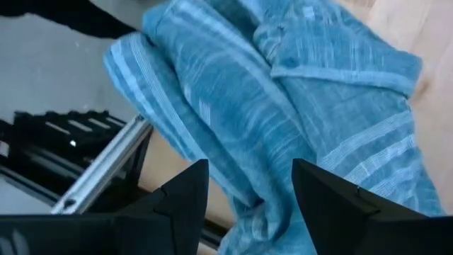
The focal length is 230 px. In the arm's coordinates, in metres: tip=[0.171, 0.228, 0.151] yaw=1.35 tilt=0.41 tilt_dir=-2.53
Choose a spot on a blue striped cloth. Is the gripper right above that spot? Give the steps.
Blue striped cloth: pixel (266, 83)
Going straight down, the gripper lands at: (264, 152)
Gap right in the image ≈ -0.001 m
Gap up in the image ≈ 0.047 m
Image right, in the arm's axes = (cos(yaw), sin(yaw)) = (cos(1.35), sin(1.35)) = (0.219, 0.976)
Image up, in the arm's axes = (-sin(yaw), cos(yaw)) = (-0.976, 0.219)
Move = gap right * image right + gap up * image up = -0.001 * (0.219, 0.976) + 0.047 * (-0.976, 0.219) = (-0.046, 0.009) m
New position = tip + move = (0.171, 0.228) + (-0.046, 0.009) = (0.125, 0.237) m
Distance to move = sqrt((-0.046)^2 + 0.009^2) = 0.047 m
Lined up (within 0.02 m)? 0.047 >= 0.02, so no
